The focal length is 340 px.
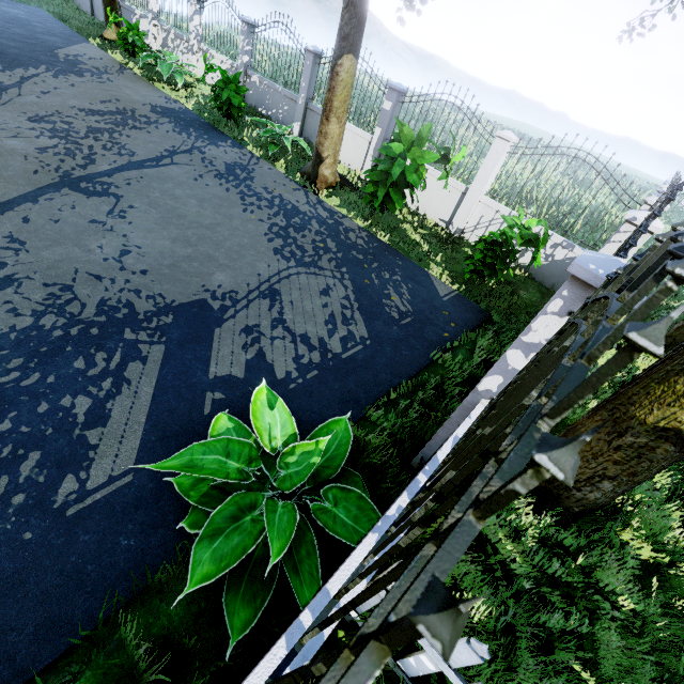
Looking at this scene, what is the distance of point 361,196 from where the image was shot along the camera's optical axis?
381 inches

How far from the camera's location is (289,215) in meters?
7.38

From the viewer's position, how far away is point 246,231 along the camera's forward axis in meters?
6.35

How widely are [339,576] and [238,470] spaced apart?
3.52 ft

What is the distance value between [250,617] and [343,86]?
9.45 m

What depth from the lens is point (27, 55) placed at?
33.2ft

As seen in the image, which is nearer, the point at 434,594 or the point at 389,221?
the point at 434,594

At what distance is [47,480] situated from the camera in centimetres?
266

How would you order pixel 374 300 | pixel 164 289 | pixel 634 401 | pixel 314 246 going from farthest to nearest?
pixel 314 246
pixel 374 300
pixel 164 289
pixel 634 401

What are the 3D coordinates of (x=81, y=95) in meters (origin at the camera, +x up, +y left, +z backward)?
(6.48, 6.84, -8.99)

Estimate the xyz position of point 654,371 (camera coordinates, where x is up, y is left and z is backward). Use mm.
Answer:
(-239, -2546, -2785)

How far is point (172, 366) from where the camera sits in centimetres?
375

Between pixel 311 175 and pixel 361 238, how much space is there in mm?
2759

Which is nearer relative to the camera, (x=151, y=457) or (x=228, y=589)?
(x=228, y=589)

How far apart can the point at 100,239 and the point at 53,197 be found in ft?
4.51

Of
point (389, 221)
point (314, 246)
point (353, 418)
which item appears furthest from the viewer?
point (389, 221)

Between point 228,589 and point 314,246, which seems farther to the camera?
point 314,246

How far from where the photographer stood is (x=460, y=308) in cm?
659

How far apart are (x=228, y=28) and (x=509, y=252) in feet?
114

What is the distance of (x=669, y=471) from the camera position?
422 cm

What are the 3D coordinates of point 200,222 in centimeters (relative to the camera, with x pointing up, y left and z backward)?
(212, 252, -610)

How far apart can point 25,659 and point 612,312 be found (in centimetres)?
339

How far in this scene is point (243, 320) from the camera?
181 inches
